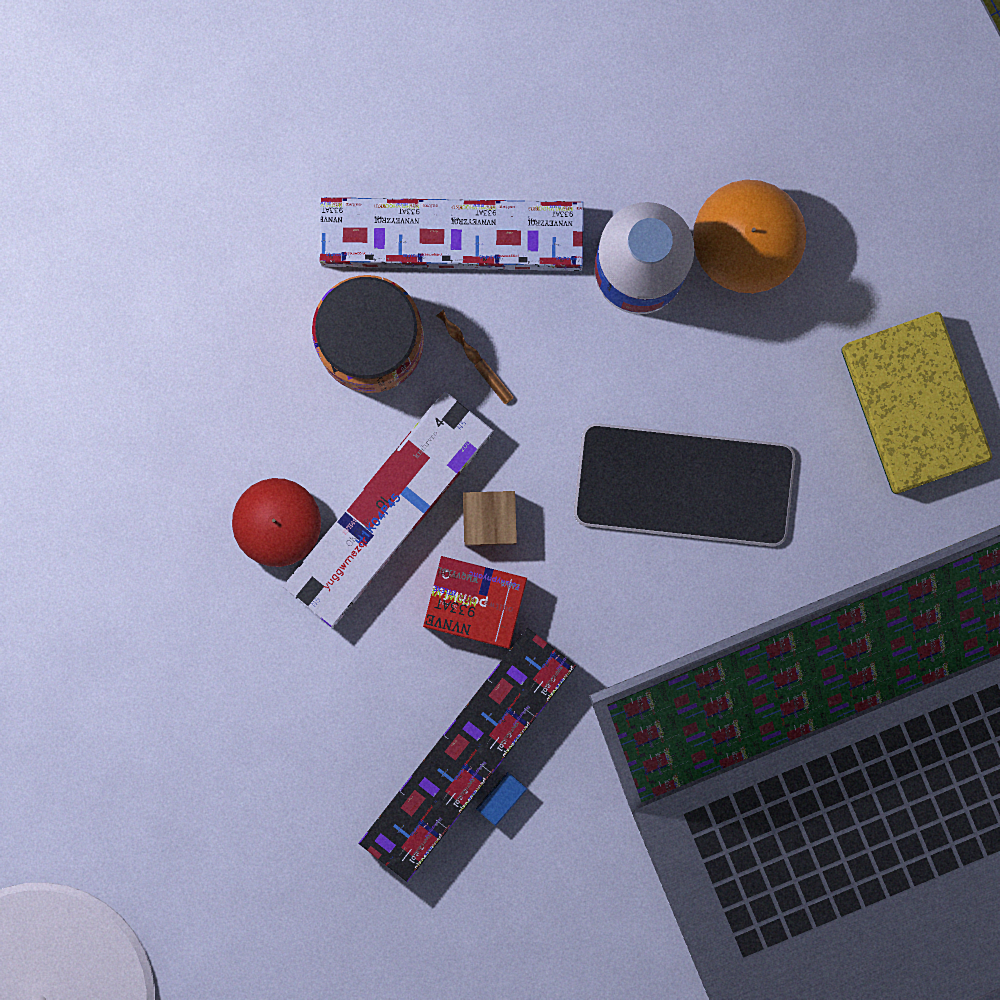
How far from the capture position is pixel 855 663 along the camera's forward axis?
2693mm

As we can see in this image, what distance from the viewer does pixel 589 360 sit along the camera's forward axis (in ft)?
9.19

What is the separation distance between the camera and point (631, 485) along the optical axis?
2.79 metres

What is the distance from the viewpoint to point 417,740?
2.79 meters

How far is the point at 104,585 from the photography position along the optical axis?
2792 millimetres

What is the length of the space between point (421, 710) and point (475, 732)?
2.22 inches

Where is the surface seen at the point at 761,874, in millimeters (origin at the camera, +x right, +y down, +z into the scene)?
(187, 268, 2772)

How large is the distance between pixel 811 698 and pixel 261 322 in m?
0.48

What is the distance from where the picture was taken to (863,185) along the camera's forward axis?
2806 mm

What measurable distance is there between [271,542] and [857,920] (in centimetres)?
49.9

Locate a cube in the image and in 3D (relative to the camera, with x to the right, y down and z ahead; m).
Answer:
(489, 518), at (-0.007, 0.013, 2.758)

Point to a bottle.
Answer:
[643, 257]

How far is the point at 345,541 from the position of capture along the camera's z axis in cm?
275.8

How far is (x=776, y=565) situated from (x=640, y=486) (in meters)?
0.11

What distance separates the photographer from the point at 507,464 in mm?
2797

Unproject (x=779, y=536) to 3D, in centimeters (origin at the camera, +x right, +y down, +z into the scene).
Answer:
(20.1, 2.6, 278.7)
